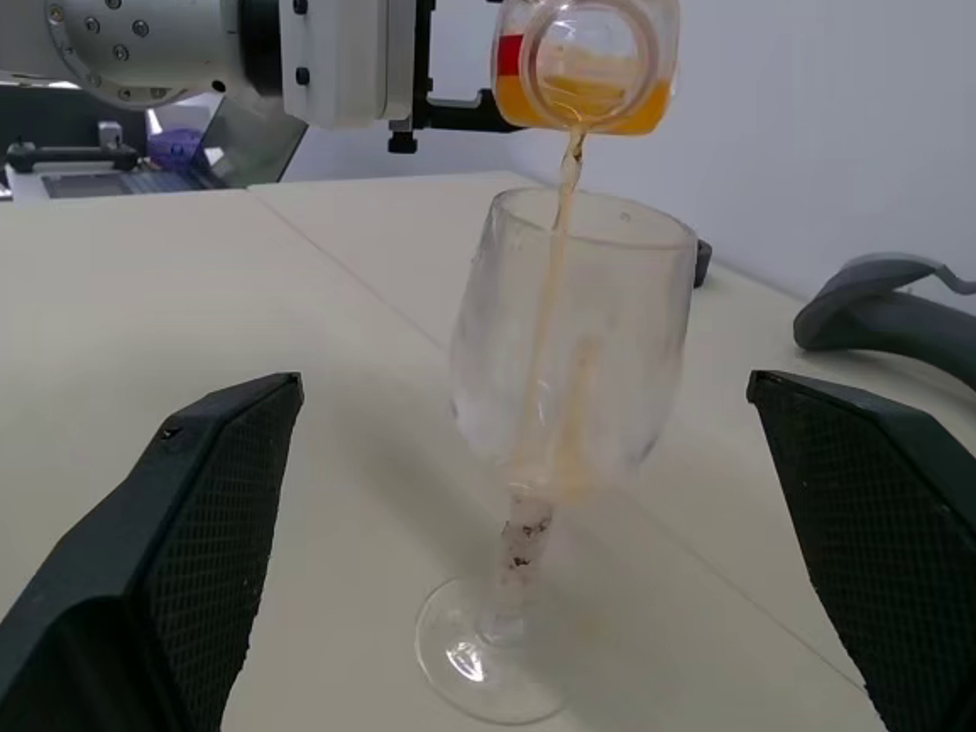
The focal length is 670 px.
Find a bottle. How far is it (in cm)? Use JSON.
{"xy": [587, 48], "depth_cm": 20.0}
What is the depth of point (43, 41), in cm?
24.1
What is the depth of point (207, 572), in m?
0.07
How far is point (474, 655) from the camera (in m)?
0.25
